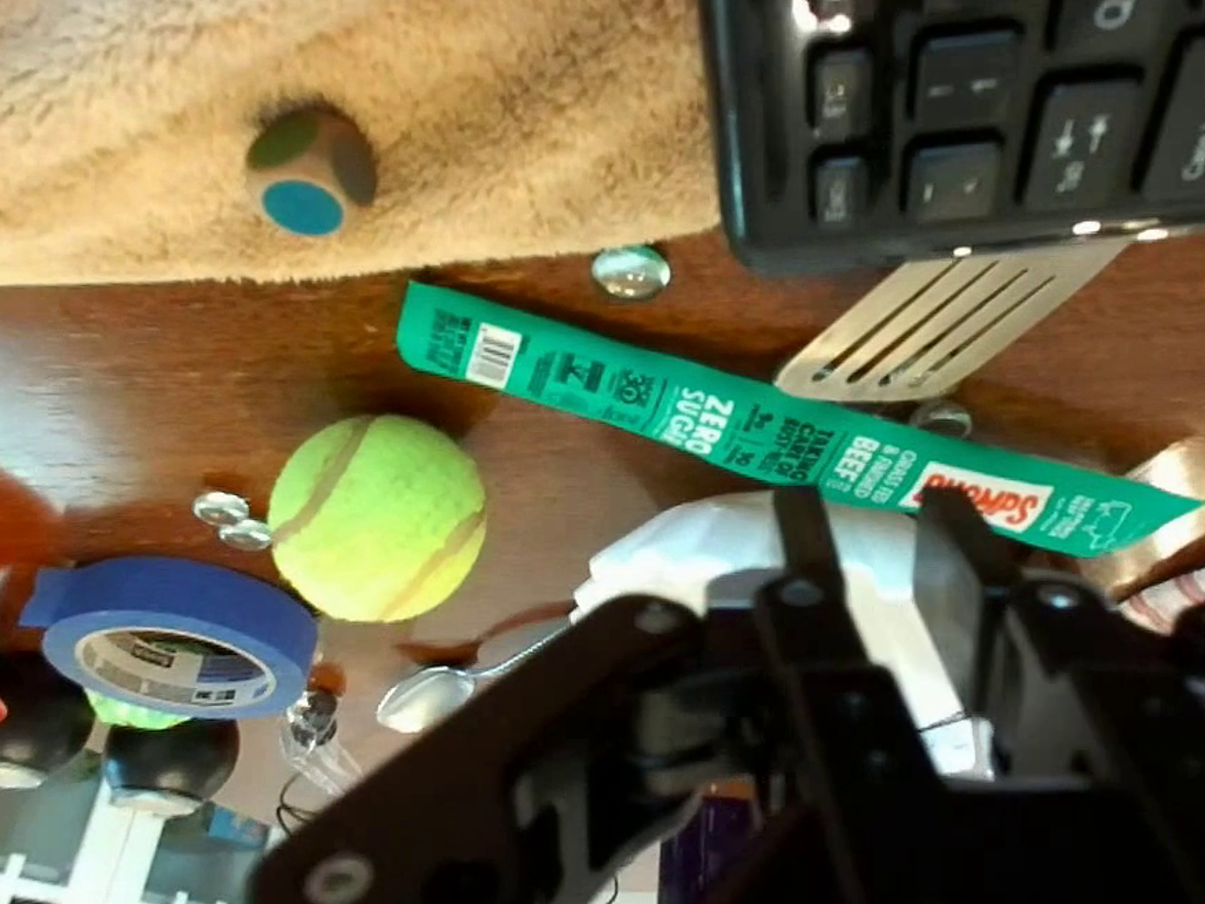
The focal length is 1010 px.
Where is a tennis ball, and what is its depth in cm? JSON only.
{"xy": [377, 518], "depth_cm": 28.3}
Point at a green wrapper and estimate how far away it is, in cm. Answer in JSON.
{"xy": [784, 428], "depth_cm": 28.8}
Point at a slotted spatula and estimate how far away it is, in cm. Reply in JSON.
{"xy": [945, 326], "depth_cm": 24.2}
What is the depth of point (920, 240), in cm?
17.3
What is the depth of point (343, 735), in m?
0.626
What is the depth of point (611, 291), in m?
0.257
